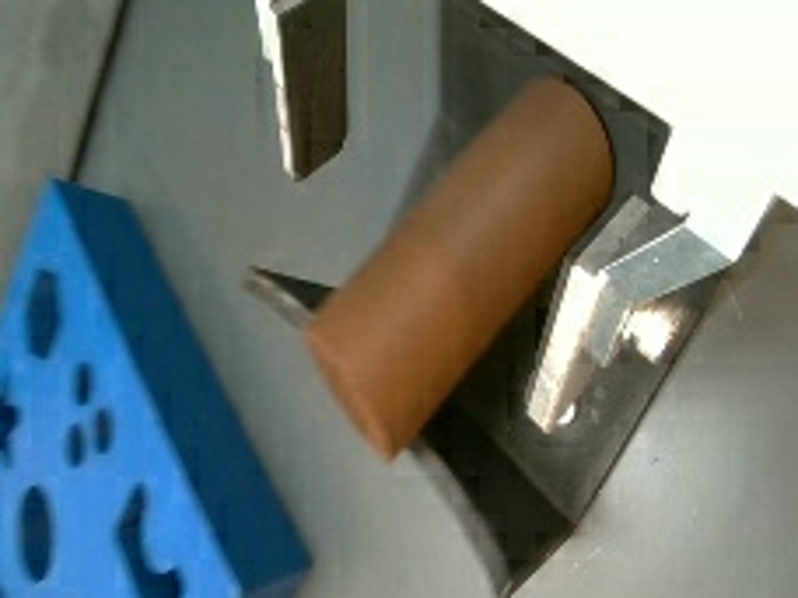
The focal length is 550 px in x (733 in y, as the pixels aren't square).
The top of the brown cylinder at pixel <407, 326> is 96 mm above the table.
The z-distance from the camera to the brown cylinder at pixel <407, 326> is 151 mm.
